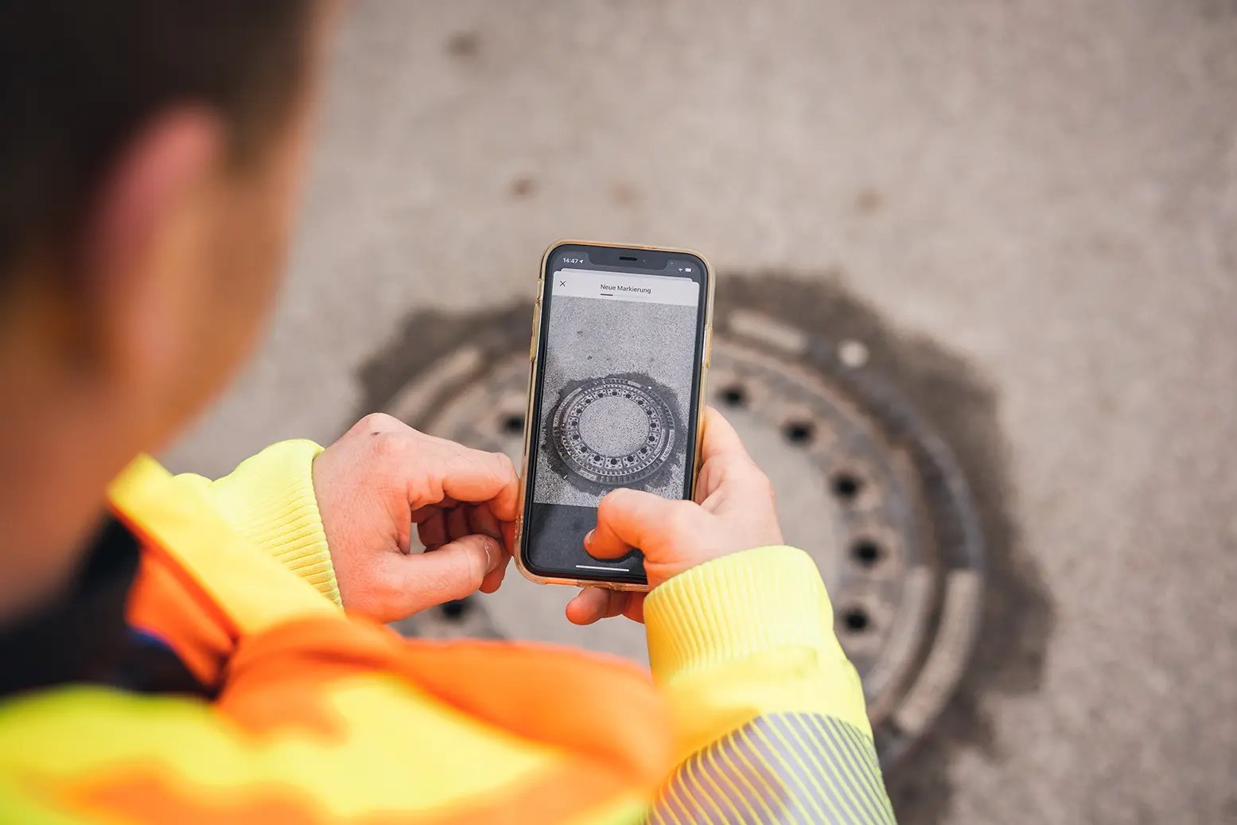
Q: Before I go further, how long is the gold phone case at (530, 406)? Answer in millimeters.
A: about 148 millimetres
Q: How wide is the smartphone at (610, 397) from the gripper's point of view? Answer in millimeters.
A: about 73 millimetres
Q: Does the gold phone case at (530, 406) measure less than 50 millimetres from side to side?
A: no
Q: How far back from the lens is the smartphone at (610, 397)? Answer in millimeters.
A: about 530 millimetres
